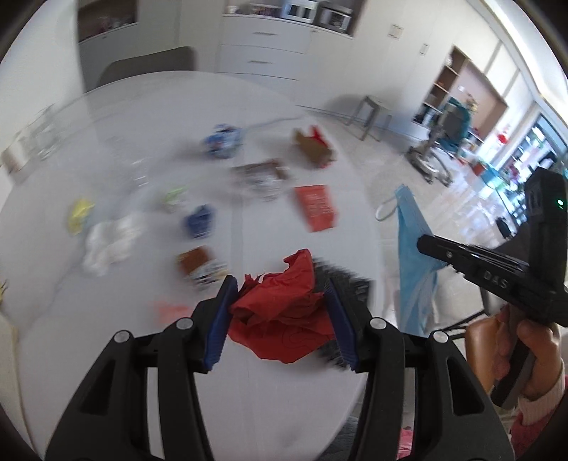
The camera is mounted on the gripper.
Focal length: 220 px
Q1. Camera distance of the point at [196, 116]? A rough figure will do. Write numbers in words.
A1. forty-five centimetres

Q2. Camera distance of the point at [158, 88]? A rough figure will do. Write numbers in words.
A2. fifty-two centimetres

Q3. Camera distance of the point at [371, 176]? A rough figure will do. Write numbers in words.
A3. one hundred sixty-eight centimetres

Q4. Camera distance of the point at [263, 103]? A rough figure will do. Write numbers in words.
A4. fifty-four centimetres

